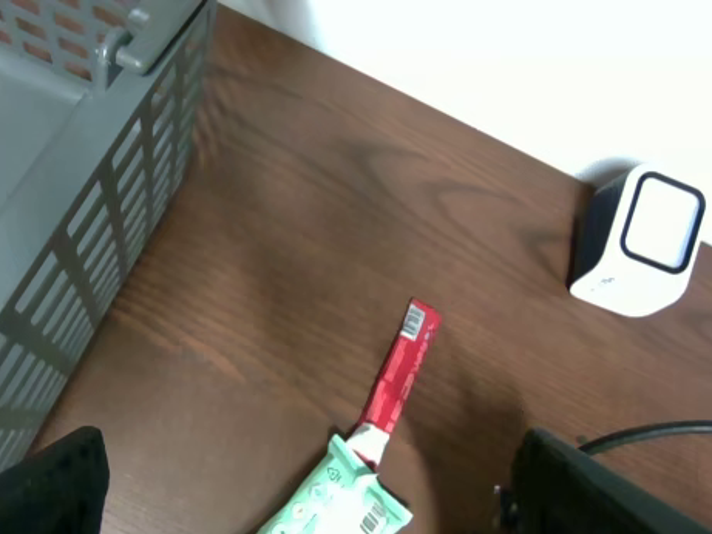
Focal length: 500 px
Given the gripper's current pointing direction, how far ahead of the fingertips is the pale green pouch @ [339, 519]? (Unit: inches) Approximately 7.1 in.
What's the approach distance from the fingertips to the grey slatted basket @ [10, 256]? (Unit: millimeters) Approximately 56 mm.
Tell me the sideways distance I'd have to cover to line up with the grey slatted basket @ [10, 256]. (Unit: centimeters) Left: 8.1 cm.
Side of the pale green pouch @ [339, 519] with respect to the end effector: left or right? Right.
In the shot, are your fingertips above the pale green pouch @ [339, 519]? Yes.
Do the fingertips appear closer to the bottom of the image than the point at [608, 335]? Yes.
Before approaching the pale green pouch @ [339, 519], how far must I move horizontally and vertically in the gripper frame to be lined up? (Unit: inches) Right: 1.0 in; down: 9.8 in.
